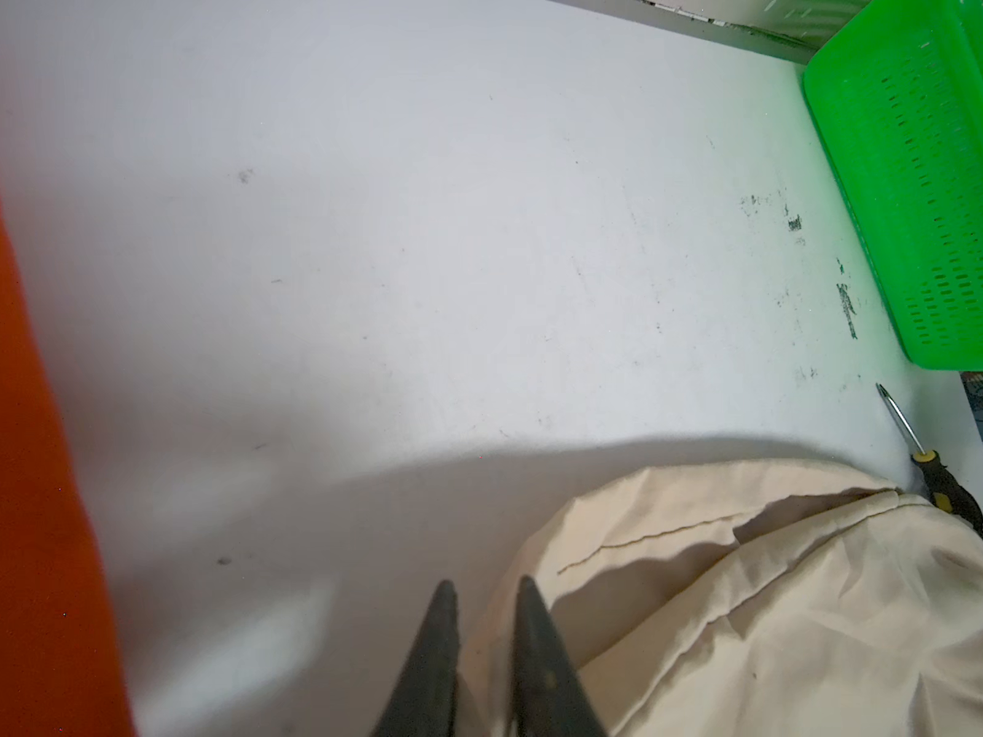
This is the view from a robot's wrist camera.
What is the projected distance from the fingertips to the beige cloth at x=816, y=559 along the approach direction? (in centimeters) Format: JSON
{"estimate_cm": 7.7}

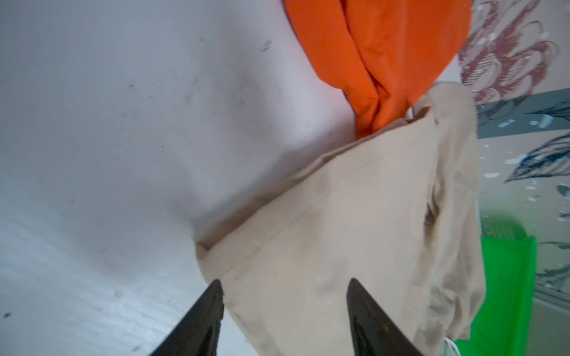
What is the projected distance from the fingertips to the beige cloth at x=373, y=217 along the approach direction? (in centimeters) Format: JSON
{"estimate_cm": 9.9}

